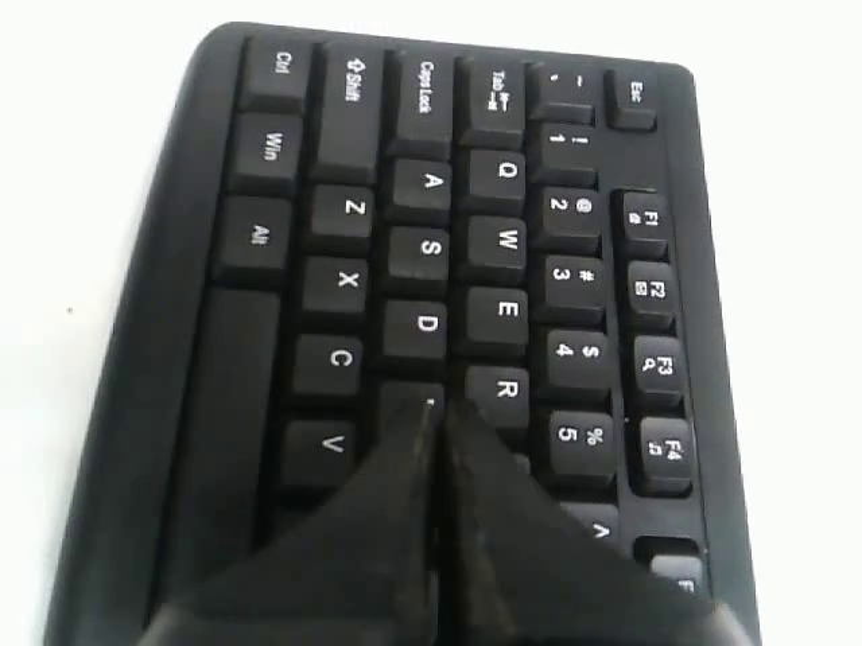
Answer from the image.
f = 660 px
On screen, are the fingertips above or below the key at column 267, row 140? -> In the camera image, the fingertips are below the key at column 267, row 140.
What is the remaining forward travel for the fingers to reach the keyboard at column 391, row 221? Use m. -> I'd say 0.058 meters.
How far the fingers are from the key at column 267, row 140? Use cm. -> 9.4 centimeters, roughly.
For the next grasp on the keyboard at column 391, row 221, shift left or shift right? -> That's left.
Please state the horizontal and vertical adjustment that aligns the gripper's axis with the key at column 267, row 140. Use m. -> It's 0.041 meters left and 0.052 meters up.
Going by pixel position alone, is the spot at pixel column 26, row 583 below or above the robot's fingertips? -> The spot at pixel column 26, row 583 appears below the robot's fingertips in the shot.
